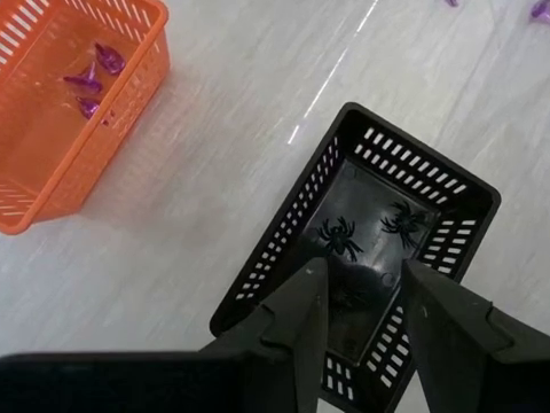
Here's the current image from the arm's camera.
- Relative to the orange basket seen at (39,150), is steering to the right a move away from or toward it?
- away from
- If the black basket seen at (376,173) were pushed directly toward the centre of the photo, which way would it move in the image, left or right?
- left
